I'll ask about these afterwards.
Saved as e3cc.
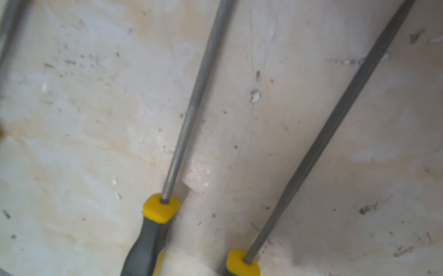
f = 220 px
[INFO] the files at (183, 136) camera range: 93 millimeters.
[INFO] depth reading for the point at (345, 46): 75 millimeters.
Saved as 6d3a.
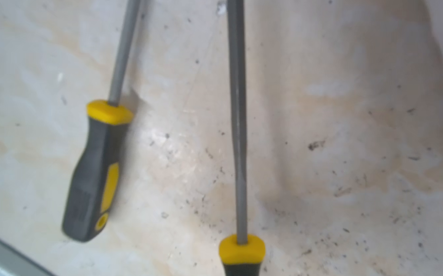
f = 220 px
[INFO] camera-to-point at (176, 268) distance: 118 millimeters.
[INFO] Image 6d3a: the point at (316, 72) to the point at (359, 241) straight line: 82 millimeters.
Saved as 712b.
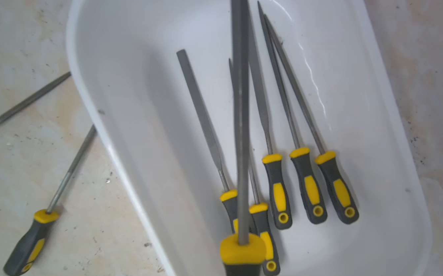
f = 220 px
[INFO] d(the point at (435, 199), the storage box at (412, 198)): 79 millimeters.
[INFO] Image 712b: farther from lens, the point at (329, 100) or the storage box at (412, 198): The point at (329, 100).
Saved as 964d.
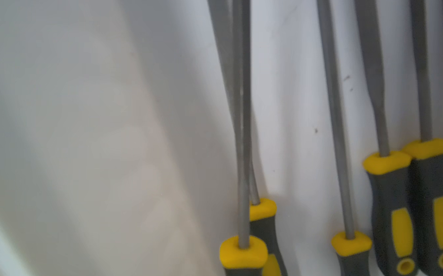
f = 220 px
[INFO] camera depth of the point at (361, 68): 84 millimeters.
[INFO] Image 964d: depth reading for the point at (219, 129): 95 millimeters.
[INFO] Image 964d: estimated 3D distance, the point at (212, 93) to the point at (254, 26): 28 millimeters.
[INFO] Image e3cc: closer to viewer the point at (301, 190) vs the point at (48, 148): The point at (301, 190).
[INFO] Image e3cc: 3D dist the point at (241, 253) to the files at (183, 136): 57 millimeters.
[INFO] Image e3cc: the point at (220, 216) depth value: 99 millimeters.
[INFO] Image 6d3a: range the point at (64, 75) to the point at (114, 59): 23 millimeters.
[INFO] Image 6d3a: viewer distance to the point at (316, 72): 89 millimeters.
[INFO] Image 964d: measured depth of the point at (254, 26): 86 millimeters.
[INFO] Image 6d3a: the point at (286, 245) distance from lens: 107 millimeters.
